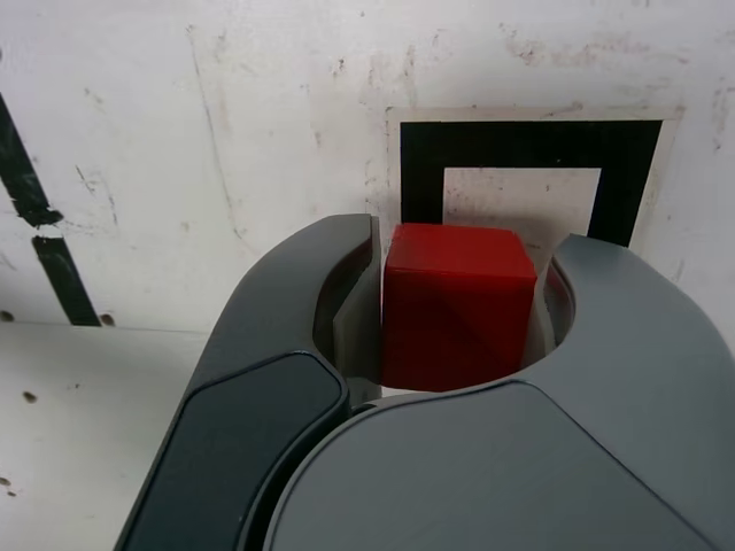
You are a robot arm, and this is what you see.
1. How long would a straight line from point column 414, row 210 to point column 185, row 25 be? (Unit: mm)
113
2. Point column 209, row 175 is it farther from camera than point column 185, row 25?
yes
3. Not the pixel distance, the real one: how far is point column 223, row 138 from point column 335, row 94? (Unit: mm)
52
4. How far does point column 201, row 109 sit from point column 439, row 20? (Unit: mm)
99
